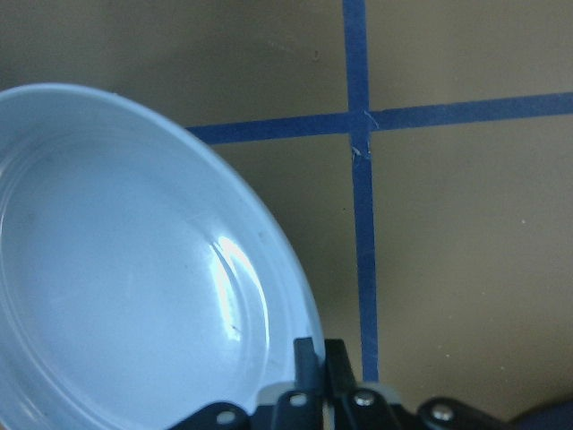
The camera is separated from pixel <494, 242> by 9 inches.
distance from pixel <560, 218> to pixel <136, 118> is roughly 8 inches
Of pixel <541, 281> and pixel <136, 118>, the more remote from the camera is pixel <541, 281>.
